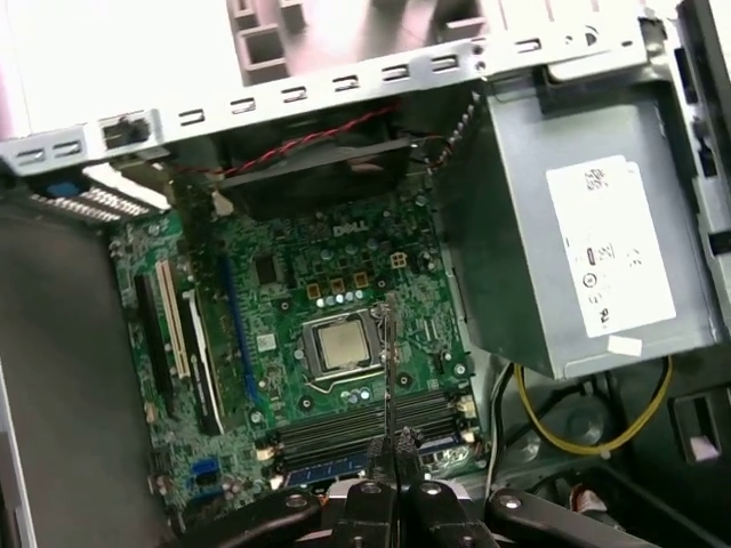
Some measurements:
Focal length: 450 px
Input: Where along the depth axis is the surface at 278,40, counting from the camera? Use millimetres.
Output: 330 mm
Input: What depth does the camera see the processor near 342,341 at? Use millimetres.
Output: 337 mm
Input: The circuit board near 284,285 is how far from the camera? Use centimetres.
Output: 34.4 cm
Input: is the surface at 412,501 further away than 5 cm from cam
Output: yep
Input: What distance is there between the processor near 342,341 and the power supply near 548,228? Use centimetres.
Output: 17.9 cm
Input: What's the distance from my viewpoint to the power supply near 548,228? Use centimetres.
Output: 20.6 cm
